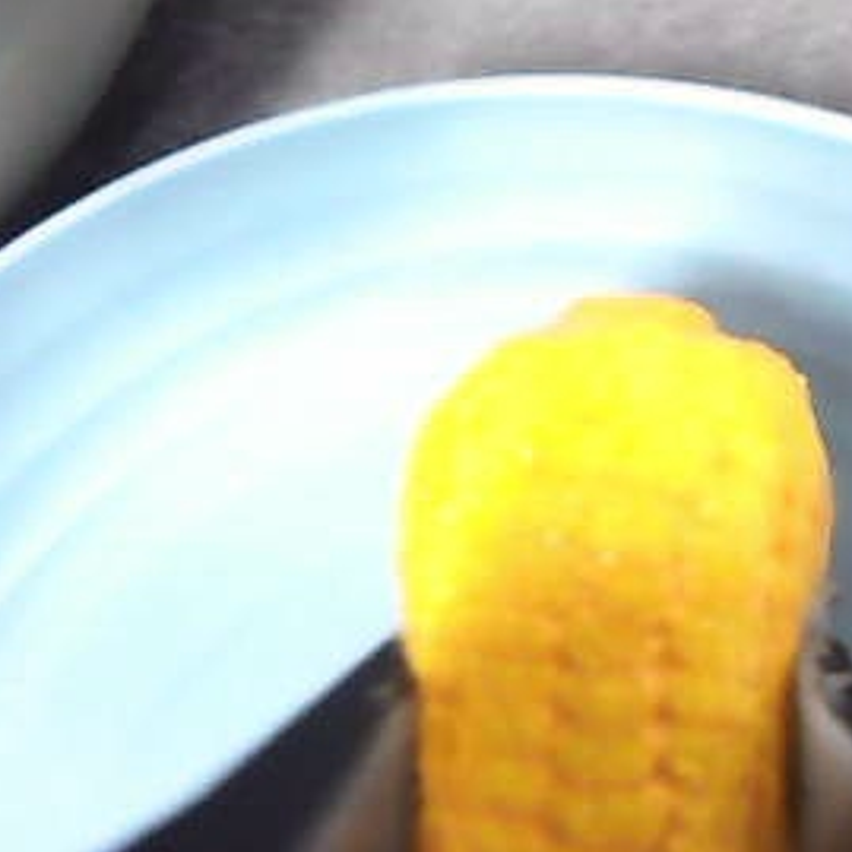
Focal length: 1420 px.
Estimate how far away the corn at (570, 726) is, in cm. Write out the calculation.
Real span ≈ 3.0 cm
Opposite edges: (418, 726), (788, 728)
Span in the image = √((788 - 418)² + (728 - 726)²) = 370 px
Depth = focal length · real span / span in the image = 1420 · 3.0 / 370 = 11.5 cm
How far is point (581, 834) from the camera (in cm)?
10.9
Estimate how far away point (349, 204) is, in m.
0.15
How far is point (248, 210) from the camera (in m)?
0.15
